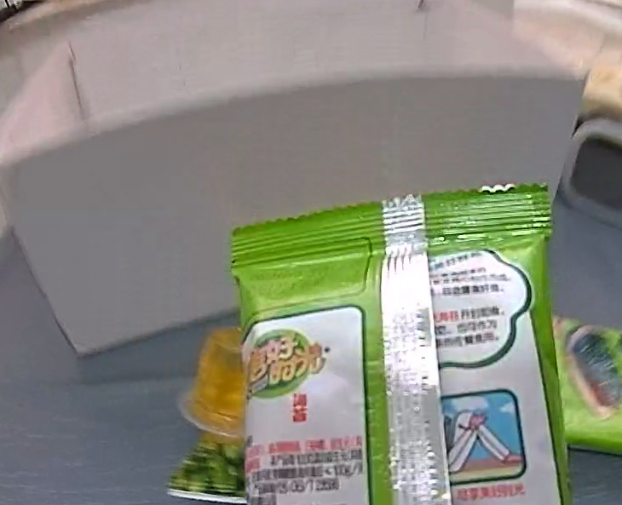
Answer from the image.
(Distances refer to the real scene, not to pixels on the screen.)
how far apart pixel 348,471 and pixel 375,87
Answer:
17.6cm.
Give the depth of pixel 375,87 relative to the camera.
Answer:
22.2cm.
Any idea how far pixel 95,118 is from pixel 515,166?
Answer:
30.8cm.
